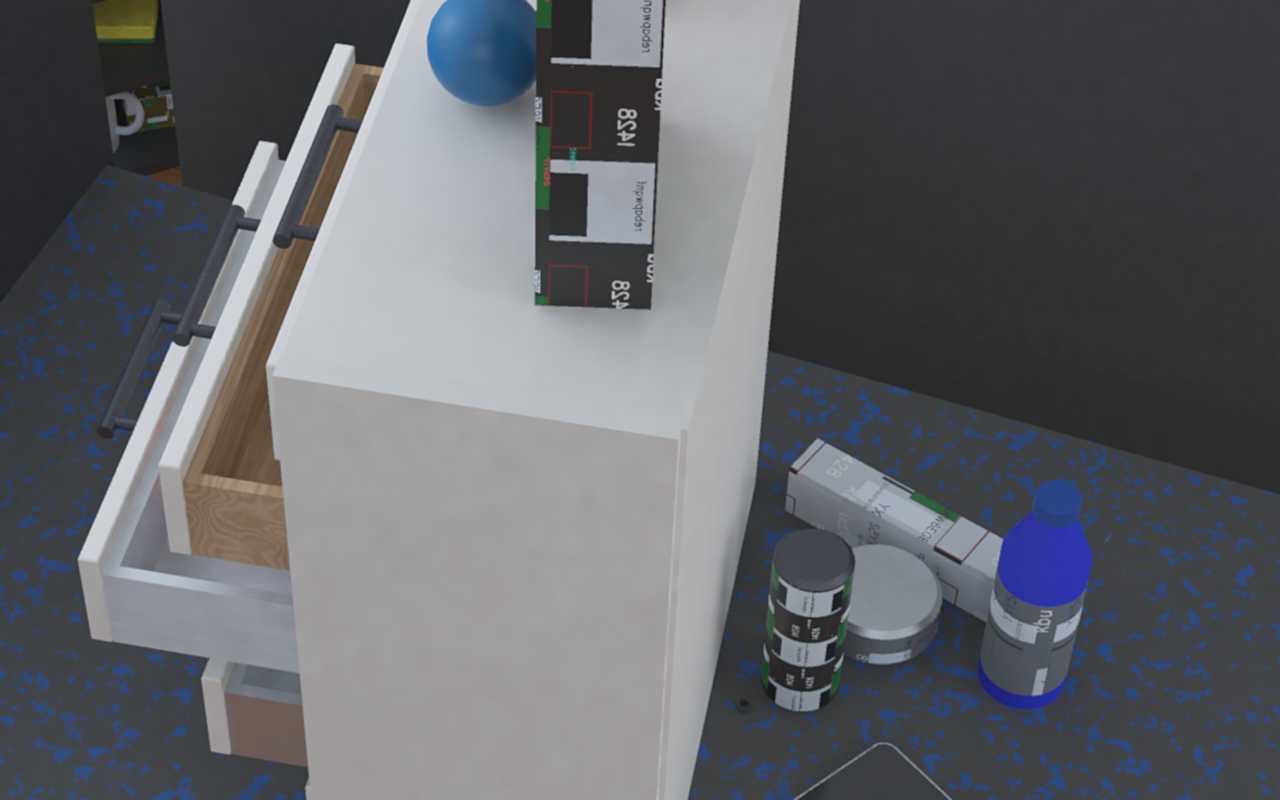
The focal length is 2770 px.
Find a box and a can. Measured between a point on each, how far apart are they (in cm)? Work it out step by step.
Box: at (895, 522), depth ≈ 191.8 cm
Can: at (891, 605), depth ≈ 188.2 cm
Gap in the image plane ≈ 5.5 cm
Depth gap = 191.8 − 188.2 = 3.6 cm
Total distance = √(gap in the image plane² + depth gap²) = √(5.5² + 3.6²) = 6.6 cm
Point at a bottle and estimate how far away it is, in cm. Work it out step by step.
Pixel: (1036, 601)
Opposite edges: (994, 584), (1082, 603)
Apparent size = √((1082 − 994)² + (603 − 584)²) = 90 px
Actual size ≈ 5.8 cm
Depth = focal length × actual size / apparent size = 2770 × 5.8 / 90 = 178.5 cm
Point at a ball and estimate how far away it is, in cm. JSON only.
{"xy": [483, 49], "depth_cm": 150.2}
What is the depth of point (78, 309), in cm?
210.4
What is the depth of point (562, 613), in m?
1.492
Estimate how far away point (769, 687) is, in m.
1.855
